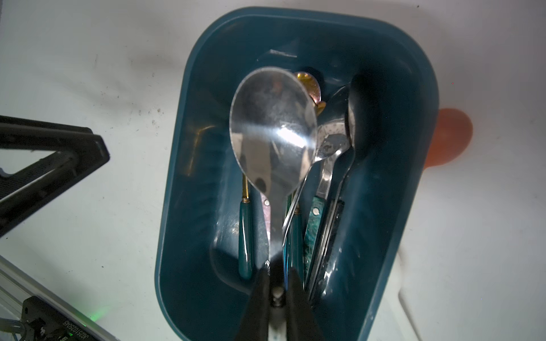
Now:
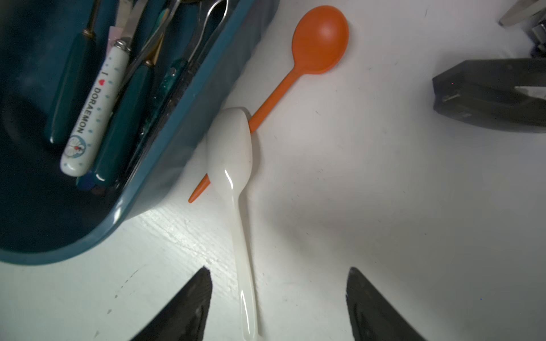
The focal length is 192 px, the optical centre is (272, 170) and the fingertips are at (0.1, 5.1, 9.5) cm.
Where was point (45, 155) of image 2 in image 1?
[246, 289]
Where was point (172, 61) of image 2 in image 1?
[311, 203]
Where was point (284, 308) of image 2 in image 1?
out of view
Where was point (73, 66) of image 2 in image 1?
[244, 225]
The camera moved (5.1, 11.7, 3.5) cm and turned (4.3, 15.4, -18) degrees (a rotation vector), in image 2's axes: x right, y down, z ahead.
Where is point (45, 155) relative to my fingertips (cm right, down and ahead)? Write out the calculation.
Match in image 1: (246, 289)
Lens distortion: small, but non-square pixels can throw off triangulation
Estimated depth ~ 13.4 cm
Right of the camera ~ -15.9 cm
Down from the camera ~ -0.9 cm
From the fingertips = (right, down, depth) - fingertips = (-15.9, -0.9, 13.4) - (0.1, 5.1, 9.5) = (-16.0, -6.0, 3.9) cm
Between the fingers? no
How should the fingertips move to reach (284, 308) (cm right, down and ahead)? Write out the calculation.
Match in image 1: out of view, so can't triangulate
Estimated depth ~ 15.5 cm
Right of the camera ~ 1.0 cm
Down from the camera ~ 10.5 cm
From the fingertips = (right, down, depth) - fingertips = (1.0, 10.5, 15.5) - (0.1, 5.1, 9.5) = (0.9, 5.4, 6.0) cm
Between the fingers? no
